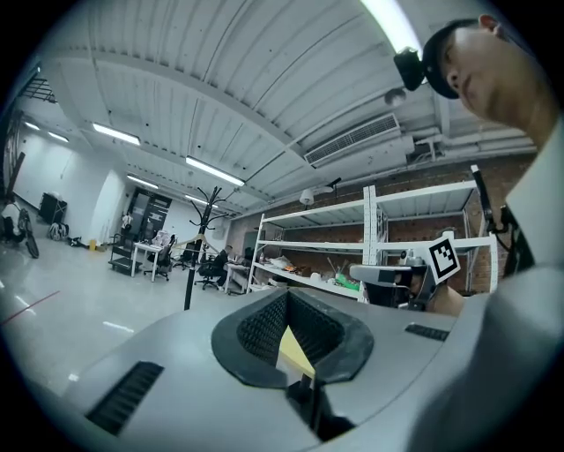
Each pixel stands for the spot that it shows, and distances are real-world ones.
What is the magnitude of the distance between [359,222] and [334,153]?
3.348 ft

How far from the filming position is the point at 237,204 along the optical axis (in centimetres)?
511.5

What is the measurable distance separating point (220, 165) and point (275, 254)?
94.25 inches

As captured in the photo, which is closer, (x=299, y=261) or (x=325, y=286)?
(x=325, y=286)

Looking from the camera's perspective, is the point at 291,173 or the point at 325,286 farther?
the point at 291,173

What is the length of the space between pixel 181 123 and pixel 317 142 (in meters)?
2.242

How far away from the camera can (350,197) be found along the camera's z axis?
200.7 centimetres

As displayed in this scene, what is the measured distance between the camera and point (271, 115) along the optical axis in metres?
1.442

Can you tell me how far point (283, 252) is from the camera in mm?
2827

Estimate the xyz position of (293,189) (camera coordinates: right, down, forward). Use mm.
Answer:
(246, -887, 3252)

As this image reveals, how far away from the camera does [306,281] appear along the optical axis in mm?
1438

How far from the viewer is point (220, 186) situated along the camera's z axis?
379.6 centimetres

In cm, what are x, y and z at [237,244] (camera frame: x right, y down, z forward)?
(-179.0, 77.7, 492.1)

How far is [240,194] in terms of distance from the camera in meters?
4.147

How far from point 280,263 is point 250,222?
2.790 metres

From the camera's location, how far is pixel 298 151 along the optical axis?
1.847m

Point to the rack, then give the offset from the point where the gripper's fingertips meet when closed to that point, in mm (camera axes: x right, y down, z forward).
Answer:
(195, 256), offset (-769, 218, 891)

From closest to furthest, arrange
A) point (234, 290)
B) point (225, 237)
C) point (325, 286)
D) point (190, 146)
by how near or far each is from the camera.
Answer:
point (325, 286) → point (190, 146) → point (234, 290) → point (225, 237)
